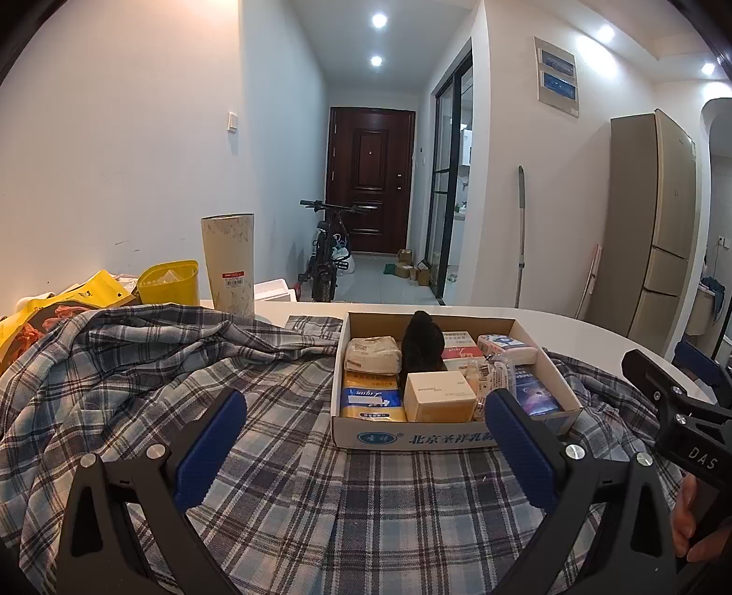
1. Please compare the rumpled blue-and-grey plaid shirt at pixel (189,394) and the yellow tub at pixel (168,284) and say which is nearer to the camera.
the rumpled blue-and-grey plaid shirt
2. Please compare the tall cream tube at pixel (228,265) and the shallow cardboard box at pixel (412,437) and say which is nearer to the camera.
the shallow cardboard box
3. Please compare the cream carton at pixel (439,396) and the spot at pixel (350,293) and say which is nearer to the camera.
the cream carton at pixel (439,396)
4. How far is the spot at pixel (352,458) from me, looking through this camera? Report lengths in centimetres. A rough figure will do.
20 centimetres
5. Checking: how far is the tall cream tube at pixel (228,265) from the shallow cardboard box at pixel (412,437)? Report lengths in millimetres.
323 millimetres
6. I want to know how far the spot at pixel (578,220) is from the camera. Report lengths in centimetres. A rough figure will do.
135 centimetres
